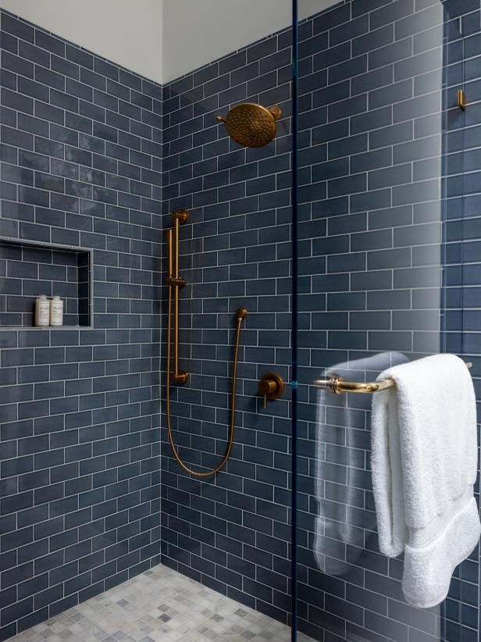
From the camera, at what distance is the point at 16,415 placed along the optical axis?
6.68 ft

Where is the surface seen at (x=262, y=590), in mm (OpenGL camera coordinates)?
(104, -1258, -2189)

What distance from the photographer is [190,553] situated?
249cm

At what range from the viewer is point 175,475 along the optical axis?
256 centimetres

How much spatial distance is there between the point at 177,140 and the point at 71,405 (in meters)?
1.50

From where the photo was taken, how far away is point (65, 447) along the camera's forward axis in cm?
221

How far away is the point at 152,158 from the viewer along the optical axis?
2.58 meters

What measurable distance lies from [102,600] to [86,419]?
2.92 feet

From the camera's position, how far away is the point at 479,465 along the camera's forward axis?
3.54 feet

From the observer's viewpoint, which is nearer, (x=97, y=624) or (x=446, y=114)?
(x=446, y=114)

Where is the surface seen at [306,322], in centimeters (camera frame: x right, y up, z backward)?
(14, 0, -97)

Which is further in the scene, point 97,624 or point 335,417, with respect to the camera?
point 97,624

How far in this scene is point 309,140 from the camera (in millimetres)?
969

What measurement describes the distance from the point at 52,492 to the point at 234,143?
185cm

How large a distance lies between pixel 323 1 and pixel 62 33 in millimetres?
1679

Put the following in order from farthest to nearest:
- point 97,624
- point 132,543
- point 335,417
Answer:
1. point 132,543
2. point 97,624
3. point 335,417

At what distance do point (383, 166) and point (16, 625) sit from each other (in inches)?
91.7

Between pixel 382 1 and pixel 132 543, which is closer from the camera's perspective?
pixel 382 1

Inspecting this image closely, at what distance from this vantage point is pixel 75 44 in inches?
87.1

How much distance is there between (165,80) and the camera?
2.61 metres

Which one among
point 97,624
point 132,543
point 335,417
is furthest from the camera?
point 132,543

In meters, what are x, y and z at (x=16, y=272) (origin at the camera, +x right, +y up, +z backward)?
(-0.99, 0.21, -2.06)

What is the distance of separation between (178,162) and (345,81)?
170 cm
